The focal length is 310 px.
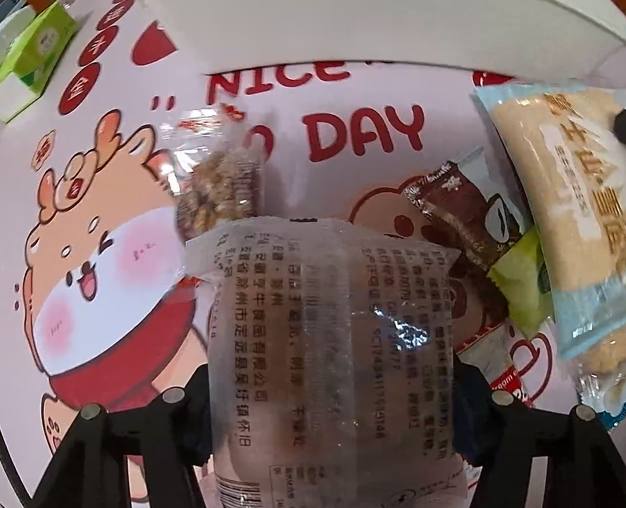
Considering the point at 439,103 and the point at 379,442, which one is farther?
the point at 439,103

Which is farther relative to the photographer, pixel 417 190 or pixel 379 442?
pixel 417 190

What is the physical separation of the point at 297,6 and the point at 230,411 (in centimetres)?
17.5

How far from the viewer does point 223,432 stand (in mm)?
69

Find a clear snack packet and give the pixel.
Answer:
[330, 343]

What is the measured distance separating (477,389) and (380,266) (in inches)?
1.90

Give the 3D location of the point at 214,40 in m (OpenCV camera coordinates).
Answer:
(-0.060, -0.124, 0.141)

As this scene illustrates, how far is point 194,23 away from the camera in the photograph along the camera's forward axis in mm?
123

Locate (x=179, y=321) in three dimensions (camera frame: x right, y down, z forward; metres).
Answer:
(-0.069, 0.034, 0.145)

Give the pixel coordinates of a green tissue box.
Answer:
(27, 64)

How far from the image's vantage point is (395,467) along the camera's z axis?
6.8cm

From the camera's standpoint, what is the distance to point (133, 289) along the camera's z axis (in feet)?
0.494

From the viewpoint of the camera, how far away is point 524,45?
0.122 m

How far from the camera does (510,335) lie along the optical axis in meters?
0.130

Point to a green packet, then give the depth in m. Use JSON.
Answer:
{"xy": [521, 278], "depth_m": 0.114}

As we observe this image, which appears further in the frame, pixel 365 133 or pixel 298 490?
pixel 365 133

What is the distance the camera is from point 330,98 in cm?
16.4

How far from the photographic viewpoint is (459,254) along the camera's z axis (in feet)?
0.418

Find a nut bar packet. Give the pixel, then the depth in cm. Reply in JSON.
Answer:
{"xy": [219, 189], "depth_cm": 12.6}

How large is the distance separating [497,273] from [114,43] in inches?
14.50

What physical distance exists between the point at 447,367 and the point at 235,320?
0.204ft

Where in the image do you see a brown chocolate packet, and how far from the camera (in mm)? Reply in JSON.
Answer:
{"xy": [465, 214], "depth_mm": 125}
